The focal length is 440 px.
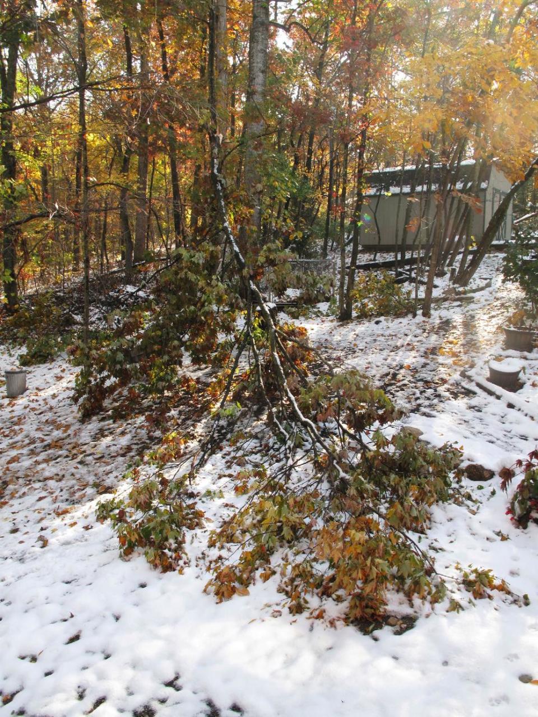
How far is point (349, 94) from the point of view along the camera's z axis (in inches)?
371

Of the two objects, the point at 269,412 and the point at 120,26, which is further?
the point at 120,26

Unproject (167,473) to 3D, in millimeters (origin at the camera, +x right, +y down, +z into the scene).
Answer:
(-1136, 1293, 4922)

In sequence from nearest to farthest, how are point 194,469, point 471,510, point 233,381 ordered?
point 471,510 < point 194,469 < point 233,381

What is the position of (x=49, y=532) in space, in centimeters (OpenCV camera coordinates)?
(-216, 171, 430)

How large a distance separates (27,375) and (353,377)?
8.80 m

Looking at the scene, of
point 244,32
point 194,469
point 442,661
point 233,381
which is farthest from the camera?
point 244,32

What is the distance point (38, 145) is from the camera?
8086 mm

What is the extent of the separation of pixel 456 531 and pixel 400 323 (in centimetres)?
669

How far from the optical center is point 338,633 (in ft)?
8.91

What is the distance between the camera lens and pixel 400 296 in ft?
35.0

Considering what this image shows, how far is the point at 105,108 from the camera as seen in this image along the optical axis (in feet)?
20.8

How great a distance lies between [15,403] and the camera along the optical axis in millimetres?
8391

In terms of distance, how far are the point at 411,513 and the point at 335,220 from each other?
1504 centimetres

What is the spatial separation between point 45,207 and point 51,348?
15.8 ft

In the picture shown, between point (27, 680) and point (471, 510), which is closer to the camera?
point (27, 680)

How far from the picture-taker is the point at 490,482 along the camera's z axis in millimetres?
3982

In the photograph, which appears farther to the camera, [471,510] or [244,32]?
[244,32]

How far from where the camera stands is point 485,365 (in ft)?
20.7

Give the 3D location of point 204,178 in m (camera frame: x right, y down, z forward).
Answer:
(-0.90, -2.51, 6.12)

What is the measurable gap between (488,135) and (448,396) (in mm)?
3755

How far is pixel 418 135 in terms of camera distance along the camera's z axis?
569cm

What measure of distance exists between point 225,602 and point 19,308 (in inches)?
480
